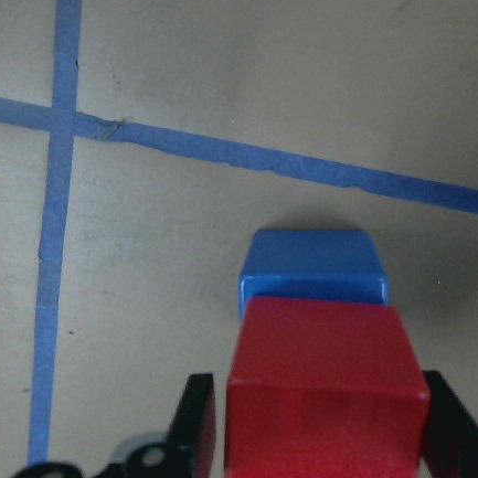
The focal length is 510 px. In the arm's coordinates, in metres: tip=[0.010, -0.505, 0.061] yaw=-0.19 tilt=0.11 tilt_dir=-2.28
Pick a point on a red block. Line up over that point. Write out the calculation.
Red block: at (322, 380)
Going straight down, the gripper lands at: (312, 397)
Gap right in the picture ~ 0.003 m
Gap up in the picture ~ 0.020 m
Picture right, in the arm's axes = (cos(yaw), sin(yaw)) = (cos(-0.19), sin(-0.19)) = (0.982, -0.189)
Picture up, in the arm's axes = (-sin(yaw), cos(yaw)) = (0.189, 0.982)
Move = gap right * picture right + gap up * picture up = 0.003 * (0.982, -0.189) + 0.020 * (0.189, 0.982) = (0.007, 0.019) m
Goal = tip + move = (0.010, -0.505) + (0.007, 0.019) = (0.017, -0.486) m
Distance to move = sqrt(0.007**2 + 0.019**2) = 0.02025 m
Lined up before the move (within 0.02 m)? 0.02025 >= 0.02, so no
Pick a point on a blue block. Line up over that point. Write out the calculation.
Blue block: at (311, 267)
Going straight down, the gripper lands at: (312, 397)
Gap right in the picture ~ 0.000 m
Gap up in the picture ~ 0.035 m
Picture right, in the arm's axes = (cos(yaw), sin(yaw)) = (cos(-0.19), sin(-0.19)) = (0.982, -0.189)
Picture up, in the arm's axes = (-sin(yaw), cos(yaw)) = (0.189, 0.982)
Move = gap right * picture right + gap up * picture up = 0.000 * (0.982, -0.189) + 0.035 * (0.189, 0.982) = (0.007, 0.034) m
Goal = tip + move = (0.010, -0.505) + (0.007, 0.034) = (0.017, -0.471) m
Distance to move = sqrt(0.007**2 + 0.034**2) = 0.035 m
Lined up before the move (within 0.02 m)? 0.035 >= 0.02, so no
